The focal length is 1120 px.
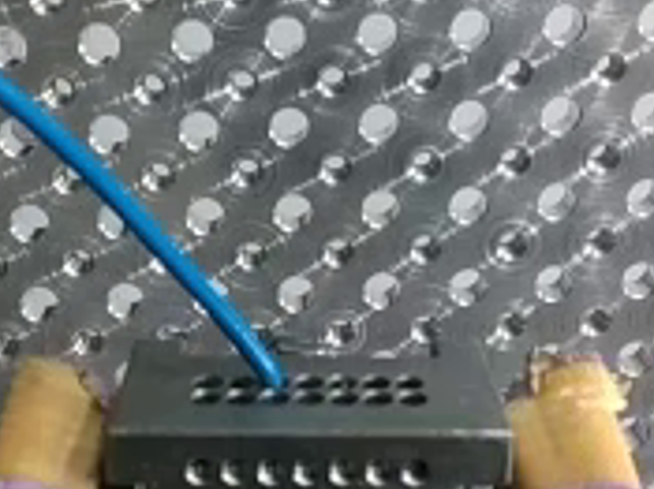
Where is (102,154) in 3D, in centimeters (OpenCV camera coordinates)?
(-5.0, -2.0, 25.0)

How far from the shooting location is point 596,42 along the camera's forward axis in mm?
251

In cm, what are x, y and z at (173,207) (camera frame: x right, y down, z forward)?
(-3.5, -0.9, 25.5)

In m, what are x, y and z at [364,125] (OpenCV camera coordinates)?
(0.008, -0.027, 0.253)

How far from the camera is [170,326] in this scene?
264 mm

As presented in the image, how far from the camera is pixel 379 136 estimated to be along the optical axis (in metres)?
0.253

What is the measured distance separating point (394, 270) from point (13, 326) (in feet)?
0.297

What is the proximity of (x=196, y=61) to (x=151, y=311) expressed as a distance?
6.0cm

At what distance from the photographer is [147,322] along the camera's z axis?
0.264m

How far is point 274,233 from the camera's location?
25.8 centimetres

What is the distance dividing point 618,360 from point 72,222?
13.5 cm

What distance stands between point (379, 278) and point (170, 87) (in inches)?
2.61

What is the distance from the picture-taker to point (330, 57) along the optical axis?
0.246 m

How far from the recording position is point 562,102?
0.255 meters

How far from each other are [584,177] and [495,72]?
0.109 feet

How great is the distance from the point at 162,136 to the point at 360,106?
0.146 feet

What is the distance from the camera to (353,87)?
24.9 cm

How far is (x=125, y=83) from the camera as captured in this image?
0.245 m
